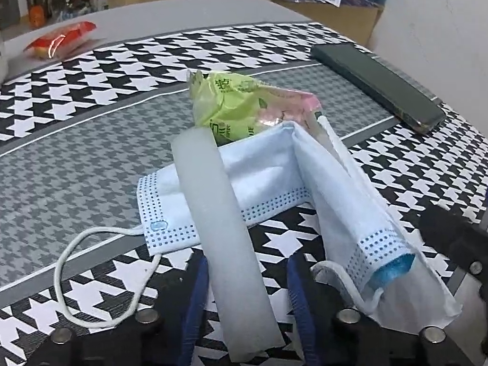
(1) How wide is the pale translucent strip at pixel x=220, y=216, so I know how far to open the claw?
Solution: 2.1 centimeters
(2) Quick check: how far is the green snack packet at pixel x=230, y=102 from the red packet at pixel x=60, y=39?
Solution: 23.2 centimeters
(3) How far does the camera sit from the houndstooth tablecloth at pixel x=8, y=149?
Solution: 15.6 centimeters
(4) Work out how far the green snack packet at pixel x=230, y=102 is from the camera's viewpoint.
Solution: 15.0 centimeters
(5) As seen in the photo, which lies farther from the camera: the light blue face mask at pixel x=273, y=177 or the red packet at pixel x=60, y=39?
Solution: The red packet
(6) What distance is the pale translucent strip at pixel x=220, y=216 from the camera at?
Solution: 12.8 centimeters
